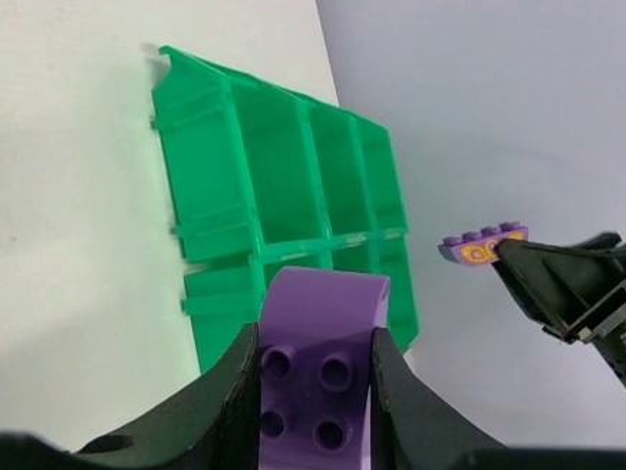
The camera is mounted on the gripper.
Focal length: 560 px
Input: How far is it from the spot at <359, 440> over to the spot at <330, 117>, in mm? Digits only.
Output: 531
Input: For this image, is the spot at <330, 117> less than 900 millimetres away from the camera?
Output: Yes
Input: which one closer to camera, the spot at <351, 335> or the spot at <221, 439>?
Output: spot at <221, 439>
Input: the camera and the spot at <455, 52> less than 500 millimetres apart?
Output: No
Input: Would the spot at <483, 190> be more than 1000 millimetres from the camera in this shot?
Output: No
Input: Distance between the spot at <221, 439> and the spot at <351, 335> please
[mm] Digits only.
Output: 64
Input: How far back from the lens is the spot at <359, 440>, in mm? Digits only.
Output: 136
